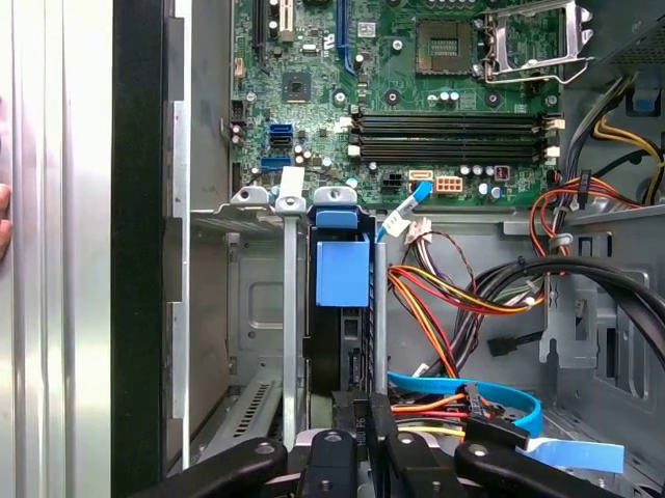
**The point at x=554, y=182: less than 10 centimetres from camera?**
no

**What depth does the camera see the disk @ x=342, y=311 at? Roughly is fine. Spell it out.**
seventeen centimetres

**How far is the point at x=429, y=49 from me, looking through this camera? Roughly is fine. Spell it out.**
thirty centimetres

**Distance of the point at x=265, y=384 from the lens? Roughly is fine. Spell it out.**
thirty centimetres

